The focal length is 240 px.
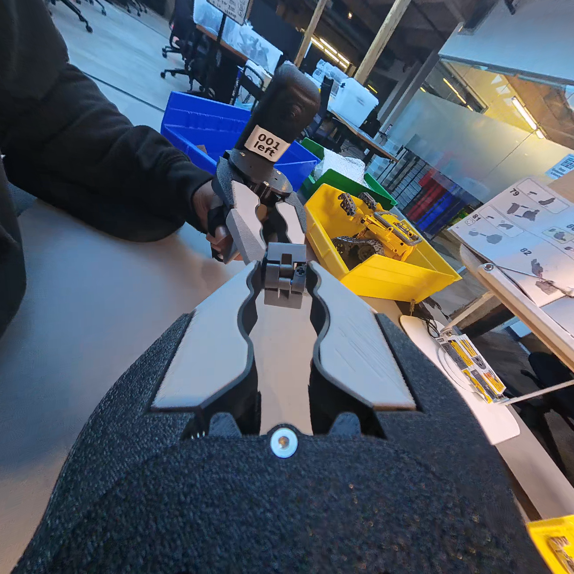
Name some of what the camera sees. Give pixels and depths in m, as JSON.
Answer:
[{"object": "black sleeve", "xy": [125, 173], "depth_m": 0.276}, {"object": "yellow bin", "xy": [388, 273], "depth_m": 0.412}, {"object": "yellow tracked model", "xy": [376, 230], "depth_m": 0.438}]

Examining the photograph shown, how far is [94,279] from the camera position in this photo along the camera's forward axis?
0.769ft

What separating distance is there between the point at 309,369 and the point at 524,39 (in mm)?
5882

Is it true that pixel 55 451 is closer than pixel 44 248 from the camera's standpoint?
Yes

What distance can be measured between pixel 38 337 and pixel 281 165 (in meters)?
0.393

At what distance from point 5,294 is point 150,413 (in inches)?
7.67

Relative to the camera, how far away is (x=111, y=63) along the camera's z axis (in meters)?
2.537

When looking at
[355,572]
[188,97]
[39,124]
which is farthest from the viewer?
[188,97]

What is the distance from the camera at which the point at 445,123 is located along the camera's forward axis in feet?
14.522

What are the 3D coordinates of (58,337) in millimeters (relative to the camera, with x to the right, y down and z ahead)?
(-180, 40, 189)

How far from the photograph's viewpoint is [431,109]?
184.20 inches

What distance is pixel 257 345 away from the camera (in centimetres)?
27.4

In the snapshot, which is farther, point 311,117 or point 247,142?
point 247,142

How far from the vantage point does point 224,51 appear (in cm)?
216.7

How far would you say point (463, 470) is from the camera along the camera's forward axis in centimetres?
5.1

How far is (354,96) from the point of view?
3.545 metres

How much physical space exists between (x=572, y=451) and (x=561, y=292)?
97.61 inches

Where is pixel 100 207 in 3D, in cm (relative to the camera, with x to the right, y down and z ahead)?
(-21.2, -9.1, 27.4)
